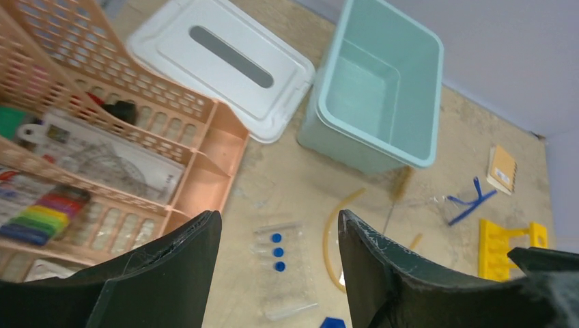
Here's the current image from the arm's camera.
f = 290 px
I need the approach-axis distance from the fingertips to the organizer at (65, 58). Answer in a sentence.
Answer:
Ignoring sideways offset, the organizer at (65, 58) is ahead of the fingertips along the gripper's axis by 30 centimetres.
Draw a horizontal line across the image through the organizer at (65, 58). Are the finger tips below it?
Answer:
Yes.
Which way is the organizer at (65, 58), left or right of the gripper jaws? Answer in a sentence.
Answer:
The lateral correction needed for the organizer at (65, 58) is to the left.
